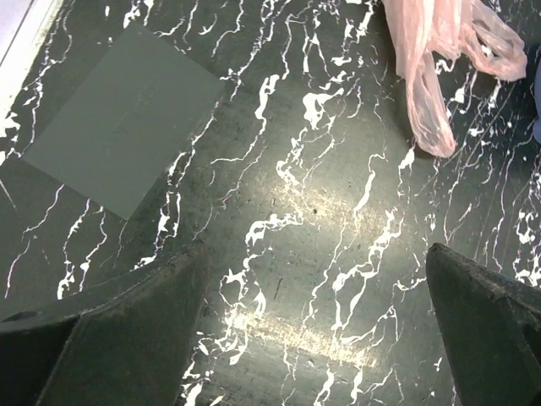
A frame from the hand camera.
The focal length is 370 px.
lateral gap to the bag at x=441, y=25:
12.6 centimeters to the right
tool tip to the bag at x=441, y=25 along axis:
30.3 centimeters
